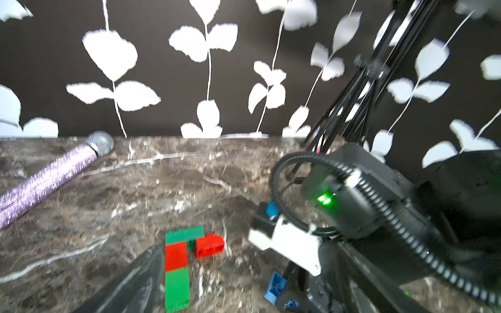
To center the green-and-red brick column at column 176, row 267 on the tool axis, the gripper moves 10.4 centimetres to the left and 17.6 centimetres down.
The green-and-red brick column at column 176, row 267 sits 22.7 centimetres from the gripper's fingertips.
